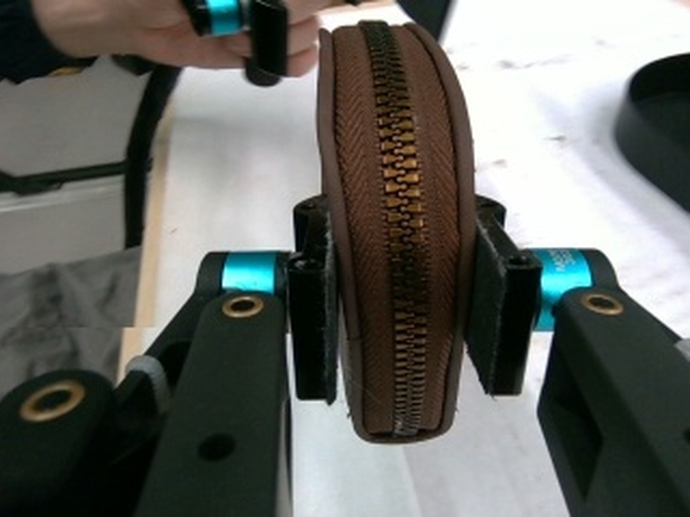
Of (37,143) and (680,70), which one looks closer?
(680,70)

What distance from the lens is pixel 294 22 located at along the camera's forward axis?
23.3 centimetres

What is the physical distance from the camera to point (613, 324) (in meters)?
0.070

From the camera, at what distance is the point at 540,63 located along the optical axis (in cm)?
38.9

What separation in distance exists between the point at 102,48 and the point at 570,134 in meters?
0.297

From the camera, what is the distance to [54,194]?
4.980ft

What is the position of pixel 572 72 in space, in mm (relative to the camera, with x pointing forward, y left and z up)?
(372, -184, 151)

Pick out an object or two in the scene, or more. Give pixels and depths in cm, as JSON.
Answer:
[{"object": "zip pouch", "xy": [395, 216], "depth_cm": 9.2}]

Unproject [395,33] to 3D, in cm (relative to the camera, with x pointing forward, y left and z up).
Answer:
(10.4, -1.1, 5.0)

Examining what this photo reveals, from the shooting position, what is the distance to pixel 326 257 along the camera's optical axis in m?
0.088

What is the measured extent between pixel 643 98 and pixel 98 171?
1605 mm

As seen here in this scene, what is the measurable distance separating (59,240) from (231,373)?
152.8 centimetres

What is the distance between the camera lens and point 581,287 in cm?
7.9

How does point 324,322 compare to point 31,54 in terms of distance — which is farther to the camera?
point 31,54

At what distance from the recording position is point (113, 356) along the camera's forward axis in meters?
0.323

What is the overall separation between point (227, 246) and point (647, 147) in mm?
243

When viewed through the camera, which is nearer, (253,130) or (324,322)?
(324,322)

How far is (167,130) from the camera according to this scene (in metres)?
0.358
